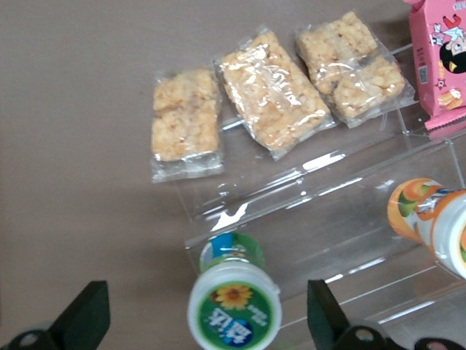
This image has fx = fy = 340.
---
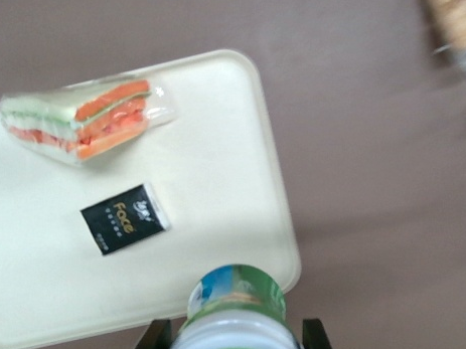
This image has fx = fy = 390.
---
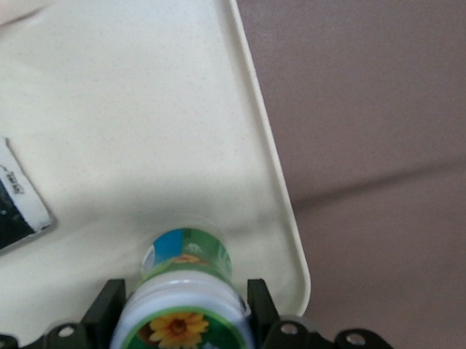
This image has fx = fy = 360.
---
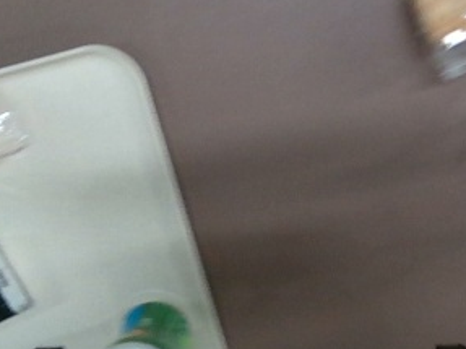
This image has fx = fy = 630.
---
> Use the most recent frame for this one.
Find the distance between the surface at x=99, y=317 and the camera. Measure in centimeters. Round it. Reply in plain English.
Judging by eye, the surface at x=99, y=317 is 48 cm from the camera.
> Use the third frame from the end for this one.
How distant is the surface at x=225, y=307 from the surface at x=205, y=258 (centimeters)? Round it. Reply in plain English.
Straight-line distance, the surface at x=205, y=258 to the surface at x=225, y=307: 29 cm.
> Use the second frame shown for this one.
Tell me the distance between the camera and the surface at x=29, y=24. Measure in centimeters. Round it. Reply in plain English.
In camera coordinates, the surface at x=29, y=24 has a depth of 43 cm.
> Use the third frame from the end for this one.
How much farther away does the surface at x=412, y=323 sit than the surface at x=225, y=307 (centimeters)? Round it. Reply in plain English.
The front-to-back separation from the surface at x=225, y=307 back to the surface at x=412, y=323 is 28 cm.
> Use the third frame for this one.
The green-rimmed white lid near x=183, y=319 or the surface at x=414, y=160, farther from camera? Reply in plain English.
Comparing how far the green-rimmed white lid near x=183, y=319 and the surface at x=414, y=160 are from the camera, the farther is the surface at x=414, y=160.
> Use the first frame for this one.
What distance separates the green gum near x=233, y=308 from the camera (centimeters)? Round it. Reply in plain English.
The z-distance from the camera to the green gum near x=233, y=308 is 20 cm.
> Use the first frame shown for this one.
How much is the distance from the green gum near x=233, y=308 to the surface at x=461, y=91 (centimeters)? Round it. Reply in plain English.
The distance from the green gum near x=233, y=308 to the surface at x=461, y=91 is 26 cm.
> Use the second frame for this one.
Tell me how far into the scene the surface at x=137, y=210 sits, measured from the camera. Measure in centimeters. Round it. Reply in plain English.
The surface at x=137, y=210 lies at roughly 41 cm from the camera.
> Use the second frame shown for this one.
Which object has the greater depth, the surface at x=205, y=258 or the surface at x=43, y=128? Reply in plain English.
Seen from the camera, of the surface at x=205, y=258 and the surface at x=43, y=128 the further one is the surface at x=205, y=258.
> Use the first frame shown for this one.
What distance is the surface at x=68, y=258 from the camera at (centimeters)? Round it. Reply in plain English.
The distance from the camera to the surface at x=68, y=258 comes out to 37 cm.
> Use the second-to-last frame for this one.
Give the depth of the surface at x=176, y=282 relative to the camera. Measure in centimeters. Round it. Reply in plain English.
Looking through the camera, the surface at x=176, y=282 is about 13 cm away.
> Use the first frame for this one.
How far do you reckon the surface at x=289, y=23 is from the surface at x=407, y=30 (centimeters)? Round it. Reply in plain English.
The straight-line distance between the surface at x=289, y=23 and the surface at x=407, y=30 is 12 cm.
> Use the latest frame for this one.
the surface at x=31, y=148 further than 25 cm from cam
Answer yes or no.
Yes
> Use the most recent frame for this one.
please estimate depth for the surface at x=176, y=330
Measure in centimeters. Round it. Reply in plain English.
The surface at x=176, y=330 appears at a camera distance of 45 cm.
